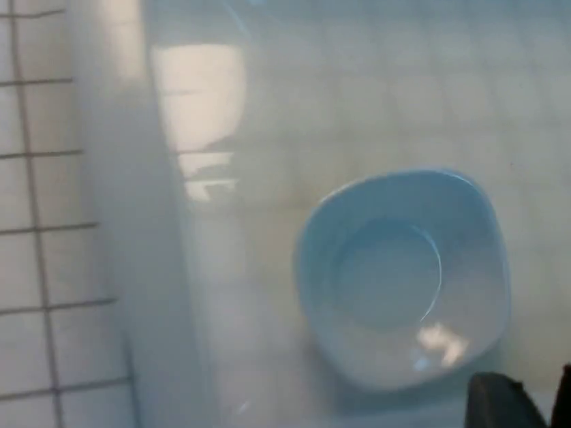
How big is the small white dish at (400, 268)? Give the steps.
Real size ≈ 12.3 cm
Edge pixels: (372, 177), (434, 377)
Apparent size = sqrt((434 - 372)^2 + (377 - 177)^2) = 209 px
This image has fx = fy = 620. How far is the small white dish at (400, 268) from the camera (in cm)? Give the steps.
Distance = focal length * real size / apparent size = 620 * 12.3 / 209 = 36.5 cm
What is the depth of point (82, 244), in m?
0.33
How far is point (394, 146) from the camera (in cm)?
39.0
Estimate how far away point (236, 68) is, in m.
0.38
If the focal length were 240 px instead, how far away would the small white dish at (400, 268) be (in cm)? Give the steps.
Distance = focal length * real size / apparent size = 240 * 12.3 / 209 = 14.1 cm
